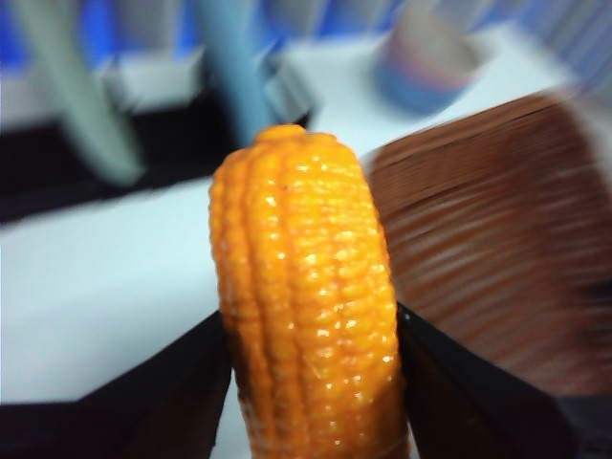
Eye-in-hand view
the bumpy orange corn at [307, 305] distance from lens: 97 millimeters
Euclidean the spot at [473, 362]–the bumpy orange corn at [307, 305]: 38 millimeters
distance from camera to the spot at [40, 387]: 328 millimeters
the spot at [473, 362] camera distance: 93 millimeters
